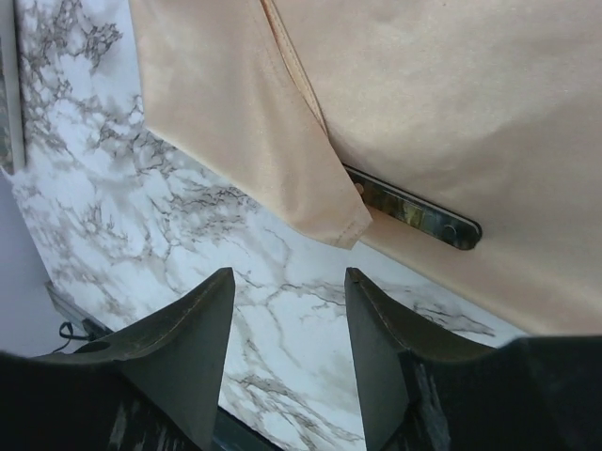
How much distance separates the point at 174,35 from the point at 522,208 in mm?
205

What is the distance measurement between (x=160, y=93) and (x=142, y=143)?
0.266ft

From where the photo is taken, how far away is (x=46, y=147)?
0.461m

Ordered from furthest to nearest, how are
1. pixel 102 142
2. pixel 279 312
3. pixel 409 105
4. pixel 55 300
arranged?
1. pixel 55 300
2. pixel 102 142
3. pixel 279 312
4. pixel 409 105

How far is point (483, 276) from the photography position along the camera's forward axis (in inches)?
6.37

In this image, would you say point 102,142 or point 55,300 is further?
point 55,300

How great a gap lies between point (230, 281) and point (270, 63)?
11.0 cm

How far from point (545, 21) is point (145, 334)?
149 mm

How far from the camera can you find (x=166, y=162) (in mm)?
293

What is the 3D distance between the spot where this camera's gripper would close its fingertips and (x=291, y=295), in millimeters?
110

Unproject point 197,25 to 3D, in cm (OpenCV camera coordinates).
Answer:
(-6.0, -11.3, 20.5)

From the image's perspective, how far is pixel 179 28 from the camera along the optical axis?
0.691 feet

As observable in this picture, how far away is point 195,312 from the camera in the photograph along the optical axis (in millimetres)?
98

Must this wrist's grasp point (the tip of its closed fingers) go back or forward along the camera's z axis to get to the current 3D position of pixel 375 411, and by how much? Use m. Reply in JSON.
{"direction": "back", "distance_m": 0.059}

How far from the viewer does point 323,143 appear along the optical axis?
0.179 m

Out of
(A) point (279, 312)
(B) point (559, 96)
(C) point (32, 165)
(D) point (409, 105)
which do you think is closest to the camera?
(B) point (559, 96)

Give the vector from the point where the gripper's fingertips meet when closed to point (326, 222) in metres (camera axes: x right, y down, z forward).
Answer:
(0.017, -0.022, 0.027)

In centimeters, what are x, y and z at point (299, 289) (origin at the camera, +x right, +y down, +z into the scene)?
(-0.3, 4.2, 24.7)

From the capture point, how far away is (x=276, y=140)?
187 millimetres

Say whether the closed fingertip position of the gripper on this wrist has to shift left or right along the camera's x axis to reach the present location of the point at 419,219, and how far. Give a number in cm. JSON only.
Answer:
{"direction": "right", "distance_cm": 5.7}

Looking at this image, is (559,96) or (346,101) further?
(346,101)

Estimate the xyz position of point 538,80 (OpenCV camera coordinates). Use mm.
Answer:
(80, -50, 124)

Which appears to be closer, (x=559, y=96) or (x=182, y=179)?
(x=559, y=96)

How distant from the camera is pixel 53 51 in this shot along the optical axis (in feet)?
1.142

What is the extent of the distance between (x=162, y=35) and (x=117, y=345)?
0.682ft

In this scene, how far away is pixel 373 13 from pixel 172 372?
15.0 cm

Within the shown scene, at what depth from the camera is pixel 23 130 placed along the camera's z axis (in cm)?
49.2
